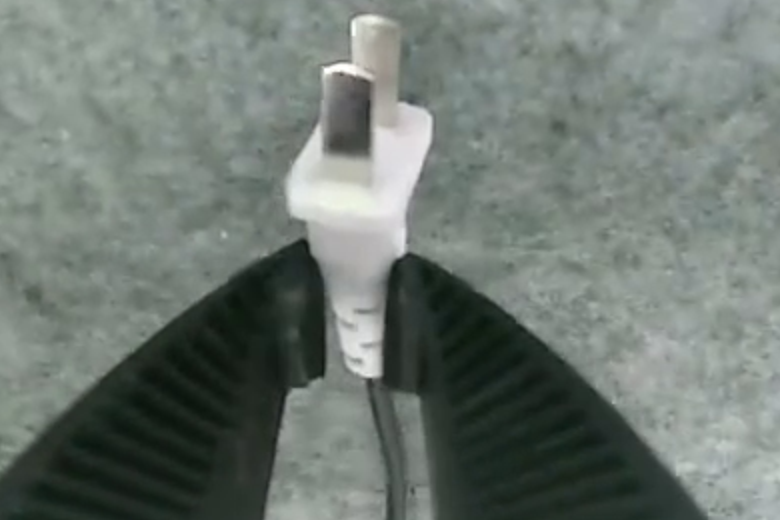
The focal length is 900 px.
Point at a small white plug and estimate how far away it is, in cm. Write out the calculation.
Position in the image: (355, 177)
Opposite edges: (329, 300), (389, 21)
Size in pixels = √((389 − 329)² + (300 − 21)²) = 285 px
Actual size ≈ 4.0 cm
Distance from the camera = focal length × actual size / size in pixels = 900 × 4.0 / 285 = 12.6 cm
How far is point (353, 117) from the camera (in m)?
0.112
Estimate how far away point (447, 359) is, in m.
0.107
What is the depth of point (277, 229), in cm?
13.7
